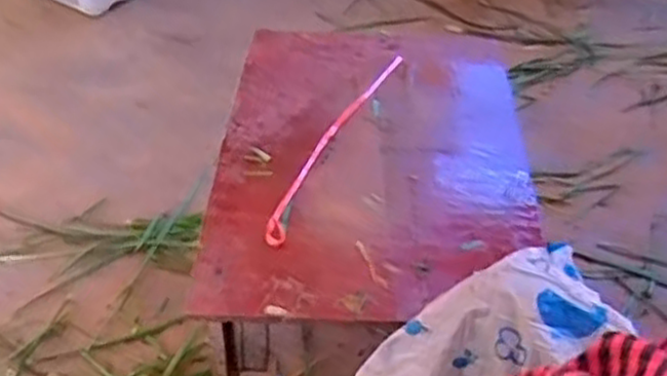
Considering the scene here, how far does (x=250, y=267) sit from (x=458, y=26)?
120.2 cm

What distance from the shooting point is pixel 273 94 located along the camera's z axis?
907 mm

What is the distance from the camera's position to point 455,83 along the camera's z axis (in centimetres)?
95.2

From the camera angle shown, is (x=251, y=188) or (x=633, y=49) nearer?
(x=251, y=188)

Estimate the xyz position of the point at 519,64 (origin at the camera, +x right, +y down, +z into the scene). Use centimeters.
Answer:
(40.6, -27.0, 166.9)

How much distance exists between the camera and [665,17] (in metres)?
1.829

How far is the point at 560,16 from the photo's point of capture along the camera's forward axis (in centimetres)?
184.2

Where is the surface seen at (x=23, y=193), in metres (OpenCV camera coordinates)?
(-0.496, 0.009, 1.230)

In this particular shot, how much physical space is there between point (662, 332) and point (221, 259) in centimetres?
70.7

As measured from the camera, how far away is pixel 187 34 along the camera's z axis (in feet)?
5.464

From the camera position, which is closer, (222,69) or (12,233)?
(12,233)

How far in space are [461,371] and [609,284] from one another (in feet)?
2.404

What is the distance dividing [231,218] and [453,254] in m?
0.218

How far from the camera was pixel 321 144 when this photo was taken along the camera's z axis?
0.849 meters

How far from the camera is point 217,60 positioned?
1.628m

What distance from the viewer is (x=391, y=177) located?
31.84 inches

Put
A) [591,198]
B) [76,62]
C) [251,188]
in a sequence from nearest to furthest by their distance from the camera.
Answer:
[251,188] < [591,198] < [76,62]

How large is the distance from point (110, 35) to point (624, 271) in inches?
44.48

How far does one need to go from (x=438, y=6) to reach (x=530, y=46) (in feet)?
0.807

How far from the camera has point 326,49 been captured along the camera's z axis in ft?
3.264

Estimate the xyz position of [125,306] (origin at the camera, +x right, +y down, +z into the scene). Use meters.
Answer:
(-0.291, 0.166, 1.077)

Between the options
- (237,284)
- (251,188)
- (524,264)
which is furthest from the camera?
(251,188)

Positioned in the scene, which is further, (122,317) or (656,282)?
(656,282)
